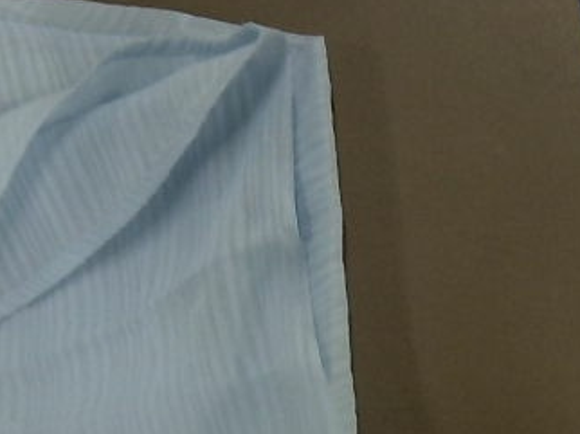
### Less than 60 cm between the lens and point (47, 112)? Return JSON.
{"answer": true}

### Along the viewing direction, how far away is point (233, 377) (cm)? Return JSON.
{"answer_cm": 29.6}

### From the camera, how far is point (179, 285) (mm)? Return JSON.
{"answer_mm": 309}

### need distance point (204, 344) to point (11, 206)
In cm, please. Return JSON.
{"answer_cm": 9.6}

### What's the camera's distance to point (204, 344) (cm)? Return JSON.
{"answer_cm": 30.2}

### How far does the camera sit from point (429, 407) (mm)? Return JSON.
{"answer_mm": 280}

